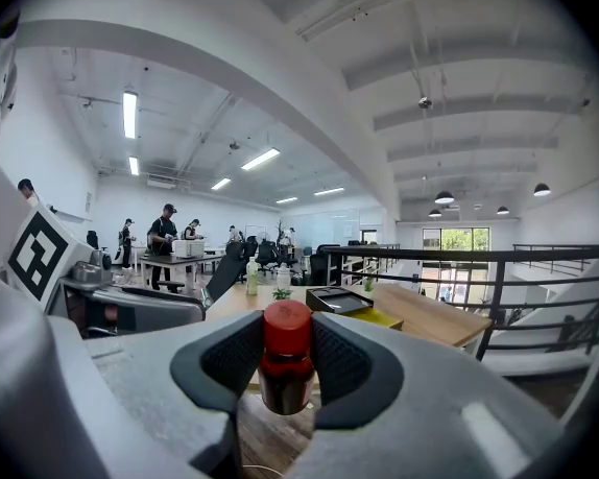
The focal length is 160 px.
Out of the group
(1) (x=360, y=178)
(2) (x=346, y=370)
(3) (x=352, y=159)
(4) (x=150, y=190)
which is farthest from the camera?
(4) (x=150, y=190)

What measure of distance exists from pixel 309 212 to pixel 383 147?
325.8 cm

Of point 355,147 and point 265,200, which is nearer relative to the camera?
point 355,147

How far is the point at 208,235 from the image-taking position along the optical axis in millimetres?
5105

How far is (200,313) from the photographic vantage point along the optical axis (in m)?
0.119

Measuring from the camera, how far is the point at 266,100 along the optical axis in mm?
974

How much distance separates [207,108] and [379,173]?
3720 millimetres

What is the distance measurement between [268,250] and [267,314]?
4669 millimetres

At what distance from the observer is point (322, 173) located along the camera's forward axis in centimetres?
535.2

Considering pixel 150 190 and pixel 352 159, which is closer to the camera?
pixel 352 159

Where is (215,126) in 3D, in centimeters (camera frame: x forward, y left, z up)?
(252.4, 167.5, 228.3)

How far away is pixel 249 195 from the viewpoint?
5.848 m

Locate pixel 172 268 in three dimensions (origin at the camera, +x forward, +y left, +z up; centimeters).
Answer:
(163.2, 158.9, -37.5)

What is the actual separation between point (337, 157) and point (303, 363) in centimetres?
215.8

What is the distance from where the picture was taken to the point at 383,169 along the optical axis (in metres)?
3.601

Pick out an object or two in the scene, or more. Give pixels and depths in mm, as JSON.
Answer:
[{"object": "box", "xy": [342, 301], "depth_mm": 658}, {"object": "small dark bottle", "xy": [286, 359], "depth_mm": 86}]

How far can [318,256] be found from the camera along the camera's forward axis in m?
1.987

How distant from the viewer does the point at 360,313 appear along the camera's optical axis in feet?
1.983
